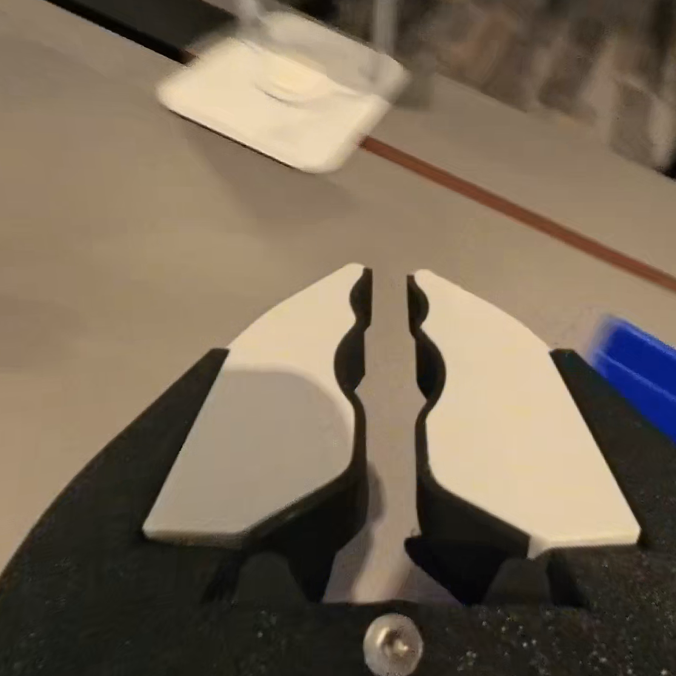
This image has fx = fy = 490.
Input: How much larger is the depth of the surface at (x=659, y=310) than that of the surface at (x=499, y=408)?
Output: around 0.312 m
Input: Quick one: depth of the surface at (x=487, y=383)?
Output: around 0.084 m
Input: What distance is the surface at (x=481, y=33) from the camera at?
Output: around 2.003 m
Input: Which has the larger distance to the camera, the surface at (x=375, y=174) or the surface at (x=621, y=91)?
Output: the surface at (x=621, y=91)
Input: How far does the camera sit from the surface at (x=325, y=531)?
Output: around 0.072 m
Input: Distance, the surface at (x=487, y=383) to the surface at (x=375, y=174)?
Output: around 0.384 m
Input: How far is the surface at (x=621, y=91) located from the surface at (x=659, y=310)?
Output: around 2.102 m
